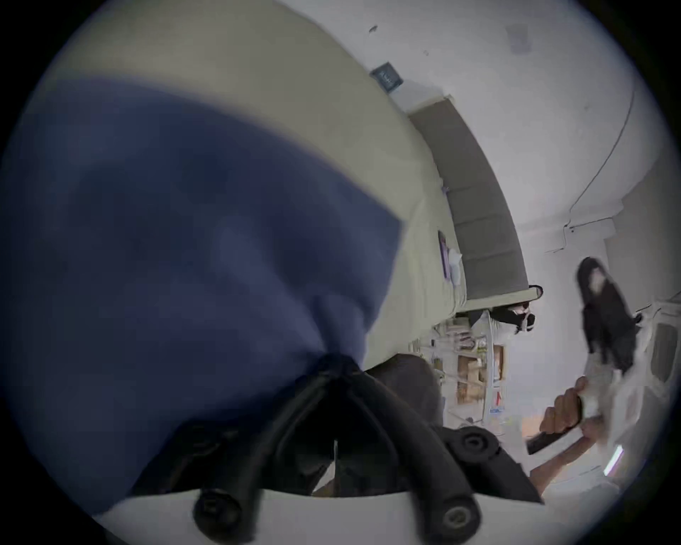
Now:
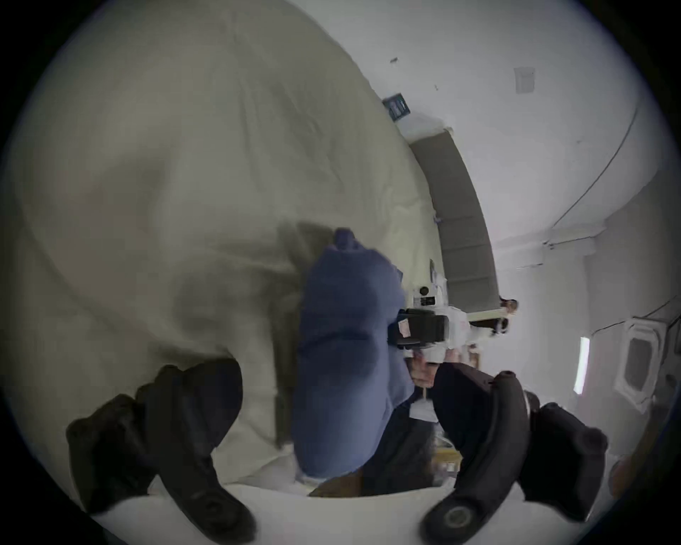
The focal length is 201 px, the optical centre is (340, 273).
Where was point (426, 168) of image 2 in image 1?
[428, 137]
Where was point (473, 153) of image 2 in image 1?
[480, 125]
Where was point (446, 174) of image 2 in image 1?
[451, 141]
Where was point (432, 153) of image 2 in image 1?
[434, 122]
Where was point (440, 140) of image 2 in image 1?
[441, 108]
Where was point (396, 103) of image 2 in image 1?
[386, 72]
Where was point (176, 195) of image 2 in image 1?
out of view
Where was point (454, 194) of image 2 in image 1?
[462, 161]
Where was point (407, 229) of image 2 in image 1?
[392, 174]
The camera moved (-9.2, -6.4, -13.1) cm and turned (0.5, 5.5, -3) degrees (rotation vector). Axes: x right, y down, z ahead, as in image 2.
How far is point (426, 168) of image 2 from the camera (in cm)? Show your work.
Same point in image 1: (428, 137)
Lens distortion: too large to triangulate
Estimated depth ≈ 102.5 cm
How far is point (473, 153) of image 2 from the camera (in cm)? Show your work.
Same point in image 1: (480, 125)
Lens distortion: too large to triangulate
Estimated depth ≈ 123.3 cm
